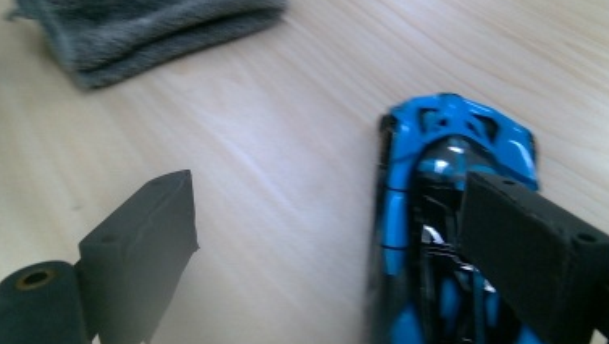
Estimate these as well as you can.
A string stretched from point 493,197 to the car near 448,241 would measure 2 inches.
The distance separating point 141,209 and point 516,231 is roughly 3 inches.
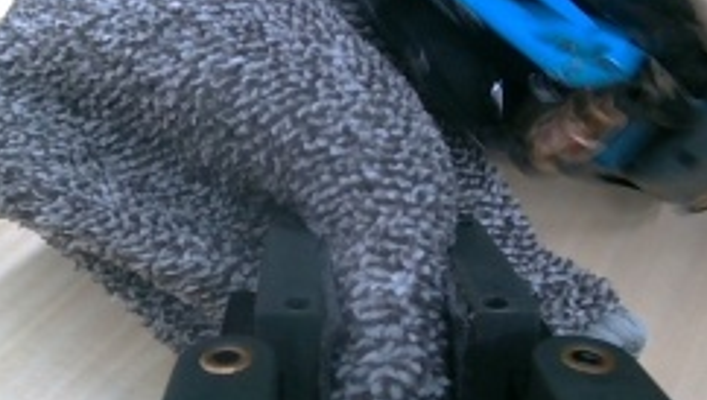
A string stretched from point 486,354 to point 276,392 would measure 1 inch.
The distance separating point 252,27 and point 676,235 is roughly 6 inches.
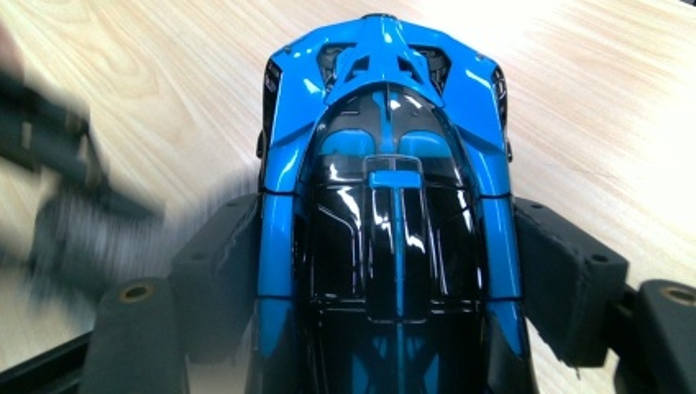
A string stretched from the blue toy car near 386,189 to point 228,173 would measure 7 inches.
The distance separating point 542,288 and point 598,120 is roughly 8 inches.
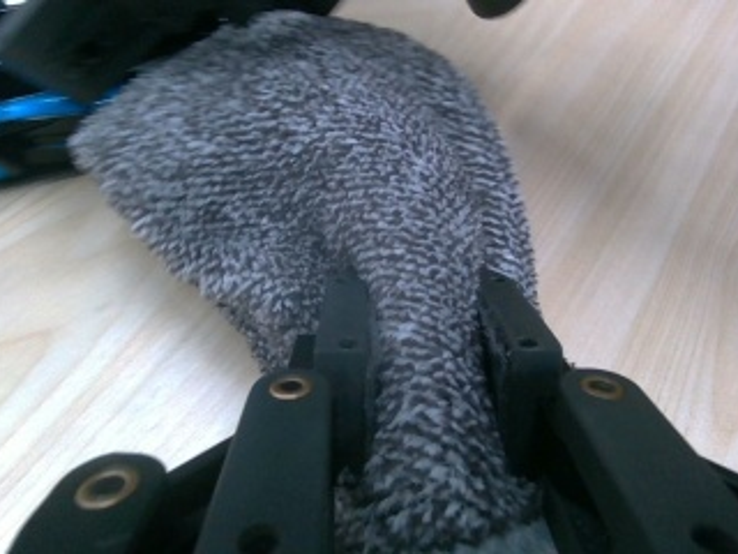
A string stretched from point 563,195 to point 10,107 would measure 7 inches.
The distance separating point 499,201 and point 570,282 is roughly 3 inches.
